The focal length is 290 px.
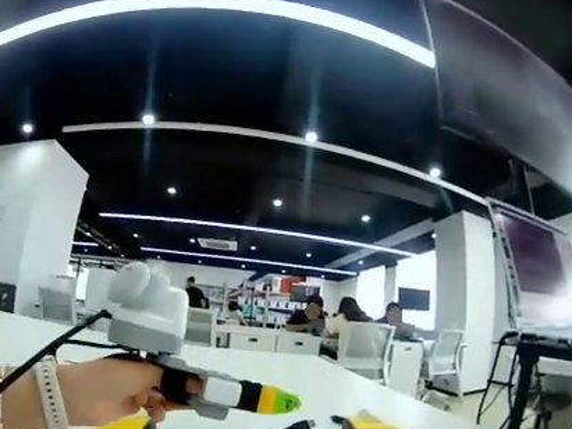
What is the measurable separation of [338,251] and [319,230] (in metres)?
0.640

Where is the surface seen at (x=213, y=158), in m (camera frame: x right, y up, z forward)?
(-0.896, 0.744, 3.644)

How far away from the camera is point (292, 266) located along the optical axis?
18.197 ft

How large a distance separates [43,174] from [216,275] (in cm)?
366.5

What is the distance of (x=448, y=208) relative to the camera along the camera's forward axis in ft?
13.685

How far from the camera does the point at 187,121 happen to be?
289.4 centimetres

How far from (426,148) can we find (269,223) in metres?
3.130

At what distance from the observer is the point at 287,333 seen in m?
2.533

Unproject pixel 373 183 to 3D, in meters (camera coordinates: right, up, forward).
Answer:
(1.204, 0.465, 3.927)

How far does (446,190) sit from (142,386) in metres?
4.474

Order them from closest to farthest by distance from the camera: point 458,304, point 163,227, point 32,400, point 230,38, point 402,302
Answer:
point 32,400
point 230,38
point 458,304
point 402,302
point 163,227

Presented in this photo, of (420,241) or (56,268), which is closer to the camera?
(56,268)

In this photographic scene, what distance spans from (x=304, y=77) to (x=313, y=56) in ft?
0.887

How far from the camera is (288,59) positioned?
2289 mm

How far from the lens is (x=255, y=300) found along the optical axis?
533.9 centimetres

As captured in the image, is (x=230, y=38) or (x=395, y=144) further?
(x=395, y=144)

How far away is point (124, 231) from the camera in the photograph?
509.8cm

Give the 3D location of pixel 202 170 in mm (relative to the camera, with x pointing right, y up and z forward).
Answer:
(-1146, 646, 3999)

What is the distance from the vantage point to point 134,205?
497.5 cm

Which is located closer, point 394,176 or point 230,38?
point 230,38

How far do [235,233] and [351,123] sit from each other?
3239 millimetres

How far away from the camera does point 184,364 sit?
206 millimetres

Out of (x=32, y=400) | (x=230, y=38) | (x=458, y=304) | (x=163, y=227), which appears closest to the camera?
(x=32, y=400)
